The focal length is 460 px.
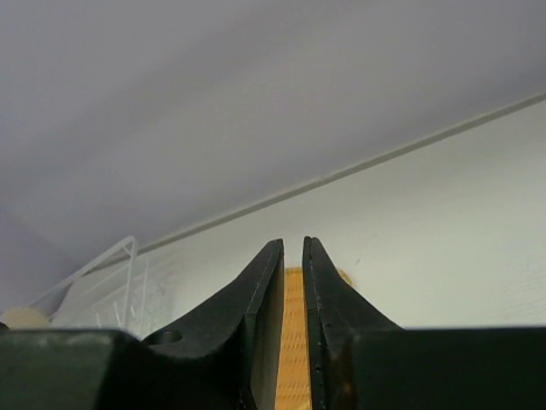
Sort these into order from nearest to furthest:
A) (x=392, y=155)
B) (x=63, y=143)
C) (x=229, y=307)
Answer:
(x=229, y=307) → (x=392, y=155) → (x=63, y=143)

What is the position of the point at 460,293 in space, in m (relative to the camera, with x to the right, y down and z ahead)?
(0.193, 0.092, 0.466)

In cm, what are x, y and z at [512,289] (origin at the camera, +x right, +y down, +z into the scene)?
(23.4, 8.2, 43.4)

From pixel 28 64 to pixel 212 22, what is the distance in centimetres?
30.8

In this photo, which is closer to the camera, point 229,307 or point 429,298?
point 229,307

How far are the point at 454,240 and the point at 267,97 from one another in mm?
346

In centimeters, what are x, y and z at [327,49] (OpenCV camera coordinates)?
(7.6, -21.4, 62.6)

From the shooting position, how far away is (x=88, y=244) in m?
1.028

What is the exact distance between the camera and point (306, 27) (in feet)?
1.997

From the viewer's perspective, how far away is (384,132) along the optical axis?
70.5 centimetres

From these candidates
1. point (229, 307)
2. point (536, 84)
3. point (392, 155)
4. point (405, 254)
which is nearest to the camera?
point (229, 307)

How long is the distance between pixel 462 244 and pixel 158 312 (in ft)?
1.611

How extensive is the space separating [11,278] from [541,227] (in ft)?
3.082

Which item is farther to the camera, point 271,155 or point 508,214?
point 271,155

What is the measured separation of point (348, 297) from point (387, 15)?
0.565 meters

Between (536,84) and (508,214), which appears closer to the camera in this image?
(508,214)

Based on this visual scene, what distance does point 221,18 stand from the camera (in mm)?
620

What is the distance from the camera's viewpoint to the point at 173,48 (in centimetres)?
66.3

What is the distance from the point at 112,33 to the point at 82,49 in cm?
6.1

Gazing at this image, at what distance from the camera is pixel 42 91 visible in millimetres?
756

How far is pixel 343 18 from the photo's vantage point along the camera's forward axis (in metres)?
0.591

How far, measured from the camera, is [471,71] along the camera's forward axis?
61.2 cm

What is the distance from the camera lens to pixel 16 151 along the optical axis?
859 mm
